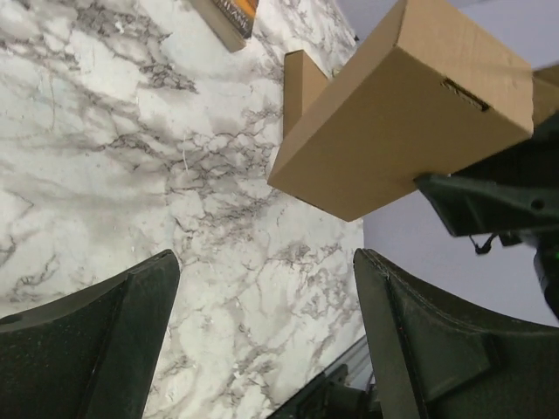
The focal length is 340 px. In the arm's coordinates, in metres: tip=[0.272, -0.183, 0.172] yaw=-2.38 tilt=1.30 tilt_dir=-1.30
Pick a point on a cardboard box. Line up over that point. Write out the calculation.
Cardboard box: pixel (306, 82)
Where the gripper would land: (66, 259)
Error right in the image ≈ 0.293 m
Error up in the image ≈ 0.255 m
Image right, in the arm's axes = (cos(yaw), sin(yaw)) = (cos(-2.38), sin(-2.38)) = (-0.724, -0.690)
Image up, in the arm's axes = (-sin(yaw), cos(yaw)) = (0.690, -0.724)
Move = error right × image right + error up × image up = 0.293 × (-0.724, -0.690) + 0.255 × (0.690, -0.724) = (-0.036, -0.387) m
Goal = tip + move = (0.272, -0.183) + (-0.036, -0.387) = (0.236, -0.570) m
Distance to move = √((-0.036)² + (-0.387)²) = 0.389 m
Lined up before moving (within 0.02 m)? 0.389 ≥ 0.02, so no
